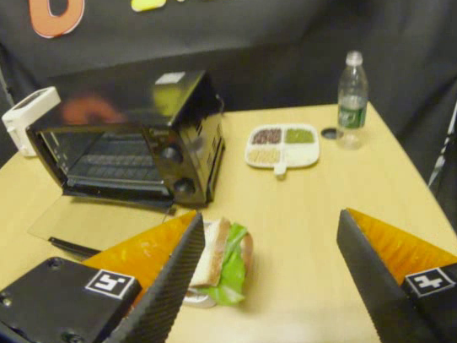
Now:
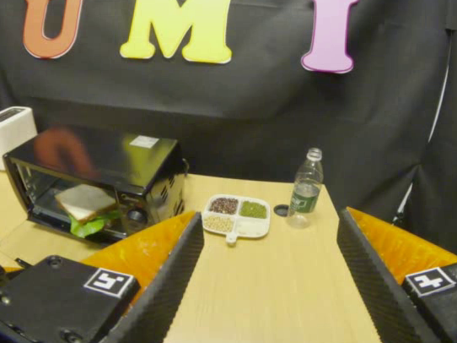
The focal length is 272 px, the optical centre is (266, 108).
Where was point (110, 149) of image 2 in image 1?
[136, 94]
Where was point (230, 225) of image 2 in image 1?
[277, 155]
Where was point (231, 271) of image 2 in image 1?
[283, 207]
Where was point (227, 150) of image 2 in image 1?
[262, 83]
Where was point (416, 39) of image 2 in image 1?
out of view
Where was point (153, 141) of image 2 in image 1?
[180, 75]
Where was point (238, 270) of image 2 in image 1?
[291, 205]
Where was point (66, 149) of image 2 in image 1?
[92, 110]
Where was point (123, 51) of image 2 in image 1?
[135, 5]
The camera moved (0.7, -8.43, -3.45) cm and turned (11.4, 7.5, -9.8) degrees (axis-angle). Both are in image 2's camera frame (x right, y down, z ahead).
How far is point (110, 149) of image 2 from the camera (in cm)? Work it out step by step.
Match in image 1: (136, 94)
Lens distortion: too large to triangulate
Estimated depth ≈ 49.8 cm
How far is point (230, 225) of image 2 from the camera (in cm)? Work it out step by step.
Match in image 1: (277, 155)
Lens distortion: too large to triangulate
Estimated depth ≈ 55.6 cm
